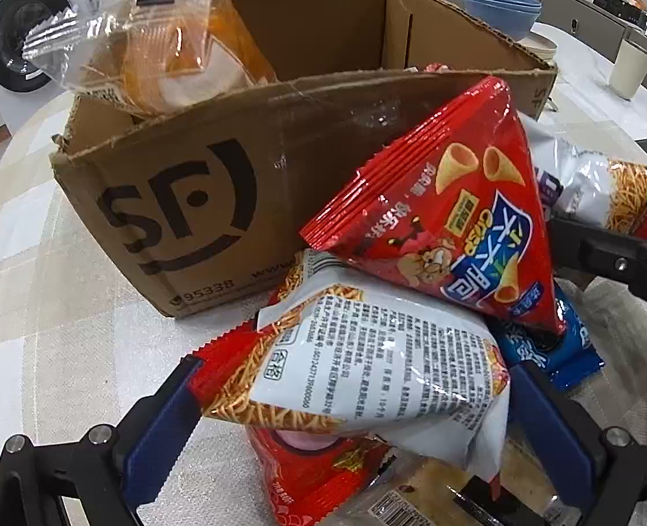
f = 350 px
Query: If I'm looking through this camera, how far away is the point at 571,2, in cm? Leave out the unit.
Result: 100.7
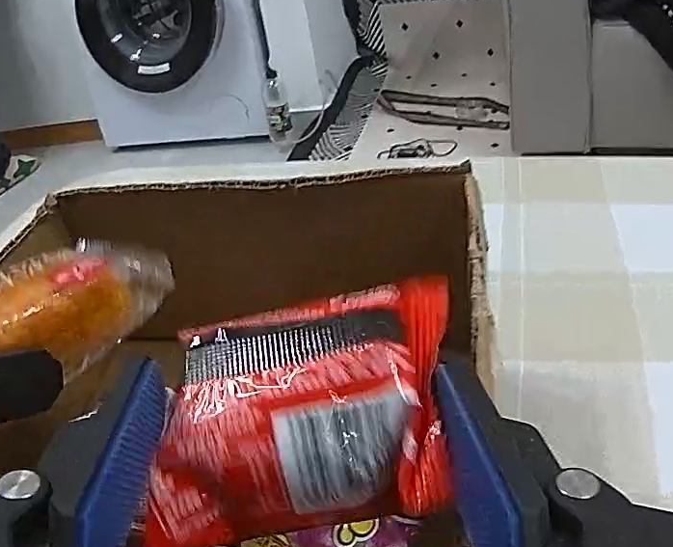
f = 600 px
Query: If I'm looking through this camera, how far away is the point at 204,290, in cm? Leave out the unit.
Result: 30.4
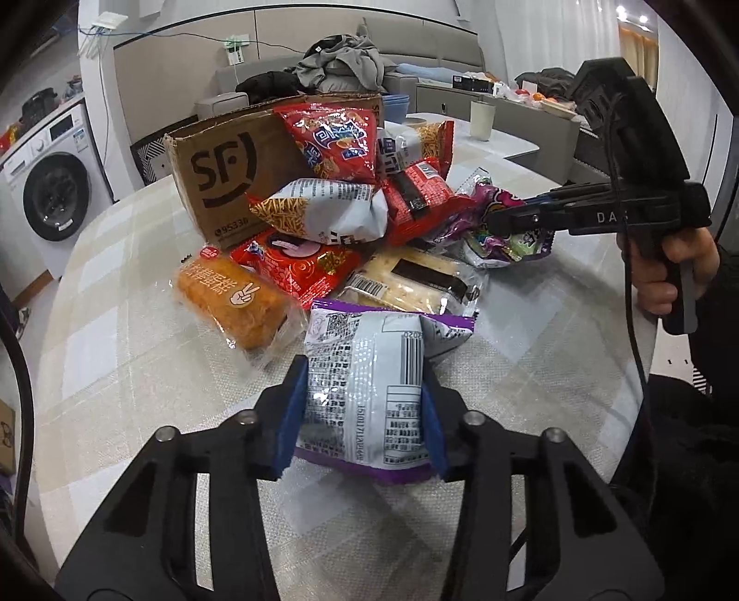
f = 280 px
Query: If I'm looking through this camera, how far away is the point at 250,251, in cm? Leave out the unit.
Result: 19.9
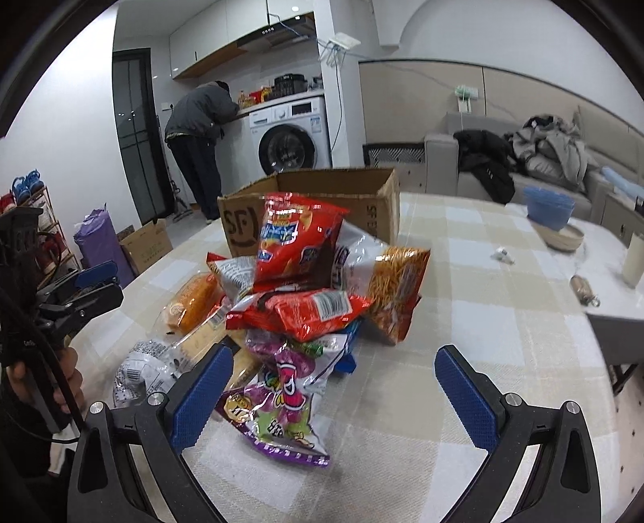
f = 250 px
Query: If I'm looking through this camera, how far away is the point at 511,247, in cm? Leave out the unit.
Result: 33.7
